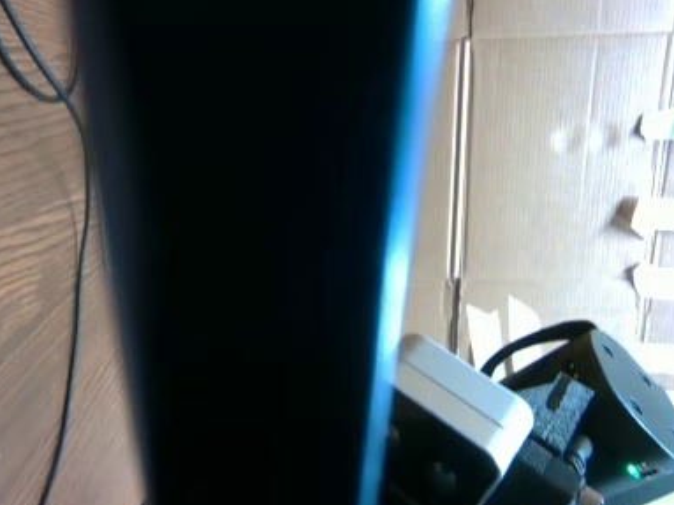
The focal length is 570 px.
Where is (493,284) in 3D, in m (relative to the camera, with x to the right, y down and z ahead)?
(0.258, 0.052, 1.003)

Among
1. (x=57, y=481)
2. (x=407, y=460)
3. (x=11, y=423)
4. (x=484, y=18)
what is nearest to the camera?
(x=407, y=460)

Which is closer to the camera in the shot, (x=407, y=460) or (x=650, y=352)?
(x=407, y=460)

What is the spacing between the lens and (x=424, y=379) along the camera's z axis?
167mm

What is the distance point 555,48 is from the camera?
896mm

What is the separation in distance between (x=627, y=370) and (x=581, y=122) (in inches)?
29.96

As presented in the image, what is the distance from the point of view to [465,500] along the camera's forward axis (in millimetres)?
171

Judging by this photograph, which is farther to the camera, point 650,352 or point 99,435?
point 650,352

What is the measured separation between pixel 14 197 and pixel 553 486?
0.35 metres

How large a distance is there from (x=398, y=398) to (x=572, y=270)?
91.3 centimetres

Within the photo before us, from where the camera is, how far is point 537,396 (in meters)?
0.22

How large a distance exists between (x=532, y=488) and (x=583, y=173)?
2.877ft

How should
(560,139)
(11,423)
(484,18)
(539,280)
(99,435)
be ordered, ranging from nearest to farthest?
(11,423) → (99,435) → (484,18) → (560,139) → (539,280)

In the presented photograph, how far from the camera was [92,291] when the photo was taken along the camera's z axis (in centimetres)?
49.7

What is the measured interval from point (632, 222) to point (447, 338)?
1.144 ft

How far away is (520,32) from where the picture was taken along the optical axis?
0.89m

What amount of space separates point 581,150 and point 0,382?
2.882 ft

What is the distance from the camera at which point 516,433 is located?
16.4 centimetres

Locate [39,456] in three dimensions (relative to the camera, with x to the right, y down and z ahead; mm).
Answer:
(-215, 148, 394)

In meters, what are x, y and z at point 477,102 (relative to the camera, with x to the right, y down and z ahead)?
(0.216, -0.234, 0.915)

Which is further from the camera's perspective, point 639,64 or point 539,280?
point 539,280

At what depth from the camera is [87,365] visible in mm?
483

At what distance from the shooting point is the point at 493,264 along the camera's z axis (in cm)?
99.4
